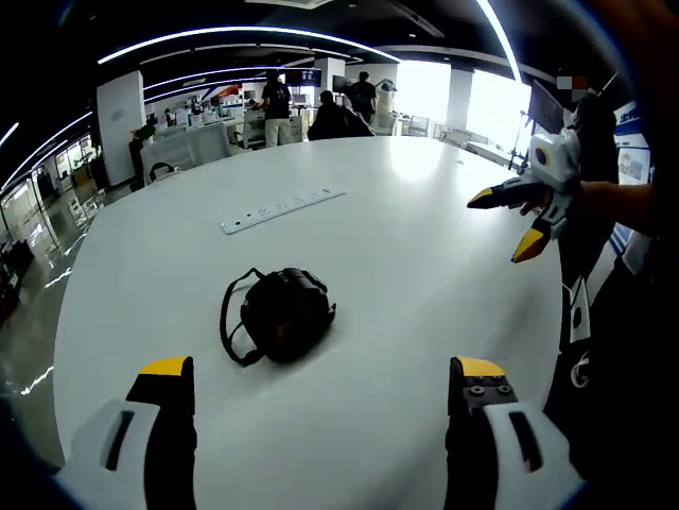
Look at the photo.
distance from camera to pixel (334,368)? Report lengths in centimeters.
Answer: 21.7 centimeters
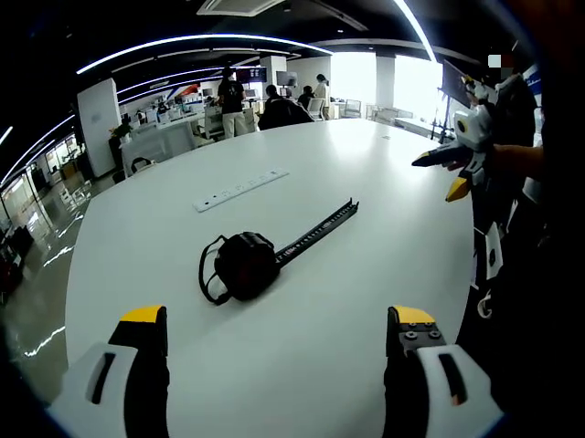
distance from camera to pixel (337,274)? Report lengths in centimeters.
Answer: 29.7 centimeters
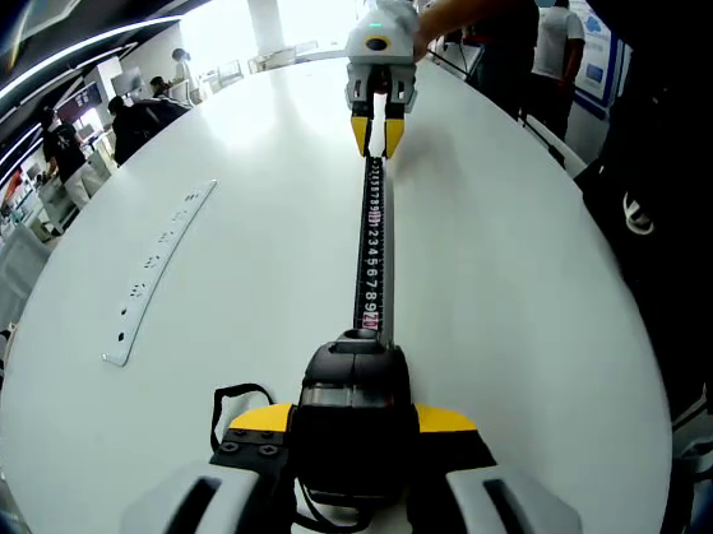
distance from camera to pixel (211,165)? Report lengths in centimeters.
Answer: 42.1 centimeters
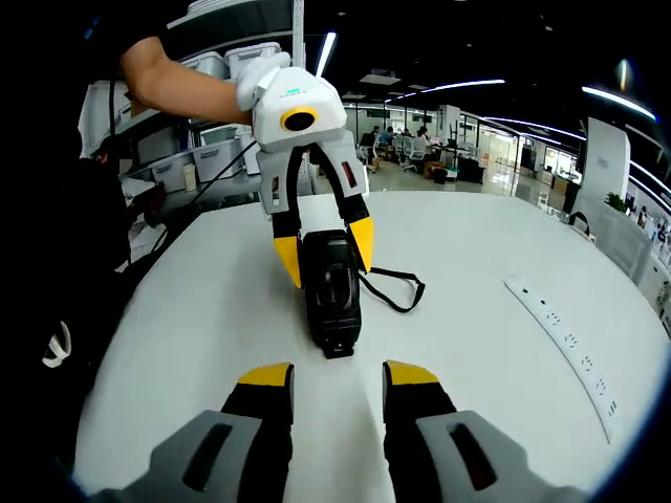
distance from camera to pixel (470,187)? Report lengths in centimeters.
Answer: 367.1 centimeters
